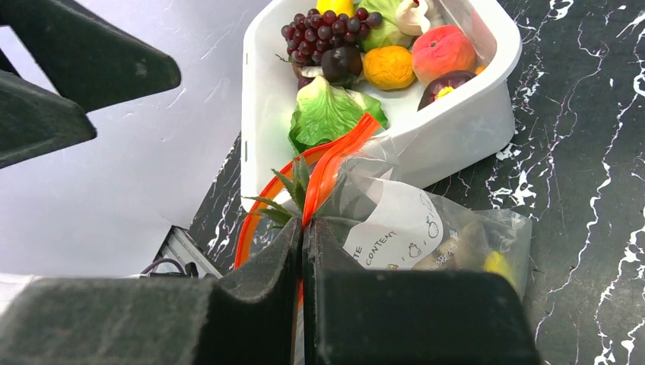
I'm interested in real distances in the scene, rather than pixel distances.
As the crow flies, the point at (x=408, y=79) to the point at (x=498, y=144) is 170 mm.
How much farther the point at (x=109, y=189) is than the point at (x=573, y=19) from the camera: 290 mm.
The point at (x=498, y=144) and the point at (x=433, y=211) differ in depth, and the closer of them is the point at (x=433, y=211).
The range from the camera to the point at (x=323, y=182) is 143 mm.
